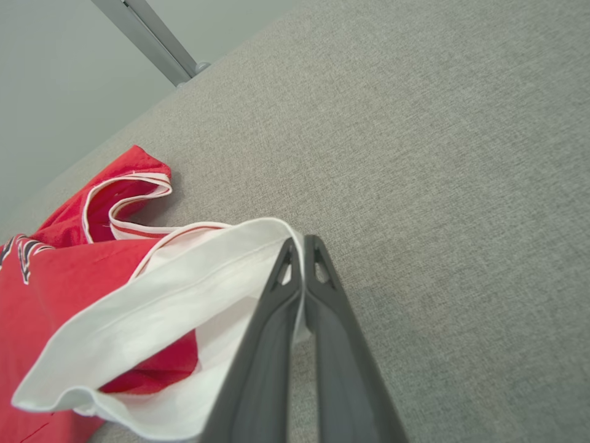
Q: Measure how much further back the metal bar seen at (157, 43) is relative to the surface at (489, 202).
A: approx. 41 cm
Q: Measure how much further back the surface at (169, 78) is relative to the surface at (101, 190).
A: approx. 40 cm
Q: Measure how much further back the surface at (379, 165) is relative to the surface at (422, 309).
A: approx. 4 cm
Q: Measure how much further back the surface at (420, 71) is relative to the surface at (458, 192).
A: approx. 4 cm
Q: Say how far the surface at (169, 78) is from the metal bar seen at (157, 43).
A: approx. 7 cm
